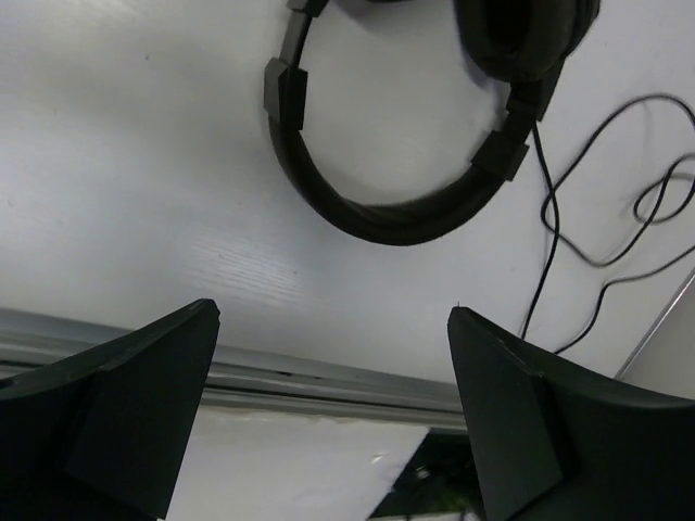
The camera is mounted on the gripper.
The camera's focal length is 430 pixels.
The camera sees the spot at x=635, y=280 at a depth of 46.2 cm.
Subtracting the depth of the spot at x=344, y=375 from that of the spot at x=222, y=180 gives -10.5 cm.
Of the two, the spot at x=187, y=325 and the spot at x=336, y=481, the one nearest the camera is the spot at x=187, y=325.
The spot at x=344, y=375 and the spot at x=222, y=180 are 17.9 cm apart.
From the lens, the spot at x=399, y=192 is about 27.7 cm away.
